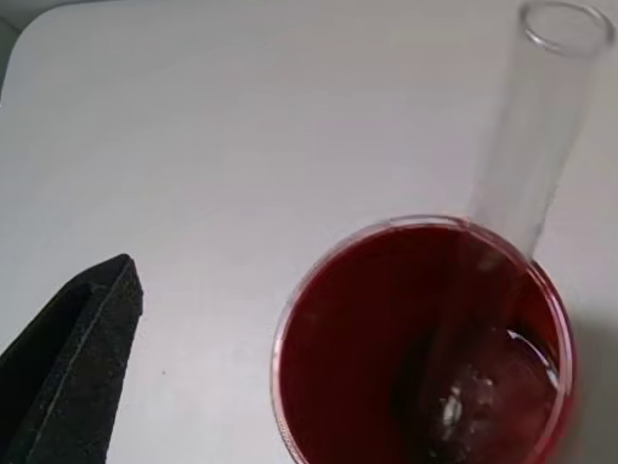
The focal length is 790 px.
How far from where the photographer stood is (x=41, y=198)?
394 millimetres

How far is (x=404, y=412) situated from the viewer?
288mm

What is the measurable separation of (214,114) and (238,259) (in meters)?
0.073

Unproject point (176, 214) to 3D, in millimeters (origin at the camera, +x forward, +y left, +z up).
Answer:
(360, 58, 7)

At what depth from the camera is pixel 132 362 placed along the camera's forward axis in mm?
344

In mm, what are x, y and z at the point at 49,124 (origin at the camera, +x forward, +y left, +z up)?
(408, 127, 52)

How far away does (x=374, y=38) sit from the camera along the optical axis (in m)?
0.350

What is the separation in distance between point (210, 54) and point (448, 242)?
0.672 ft

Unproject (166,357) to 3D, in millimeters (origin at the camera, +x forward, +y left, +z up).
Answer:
(338, 60, -54)

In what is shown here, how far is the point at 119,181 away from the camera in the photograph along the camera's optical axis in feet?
1.243

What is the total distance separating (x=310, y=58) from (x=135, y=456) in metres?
0.189

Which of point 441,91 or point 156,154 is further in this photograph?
point 156,154

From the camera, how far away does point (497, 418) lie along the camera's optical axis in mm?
268

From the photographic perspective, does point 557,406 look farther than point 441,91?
No

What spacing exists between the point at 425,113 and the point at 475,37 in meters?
0.039

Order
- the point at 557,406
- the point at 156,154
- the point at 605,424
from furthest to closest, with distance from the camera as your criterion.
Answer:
the point at 156,154, the point at 605,424, the point at 557,406

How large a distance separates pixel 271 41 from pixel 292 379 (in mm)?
199

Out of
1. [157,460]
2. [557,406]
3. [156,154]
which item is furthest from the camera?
[156,154]

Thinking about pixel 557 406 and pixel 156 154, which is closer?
pixel 557 406

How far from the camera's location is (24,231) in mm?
391

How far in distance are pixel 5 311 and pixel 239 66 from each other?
159 millimetres

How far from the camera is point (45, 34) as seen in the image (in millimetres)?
429

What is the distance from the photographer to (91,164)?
38.9 centimetres
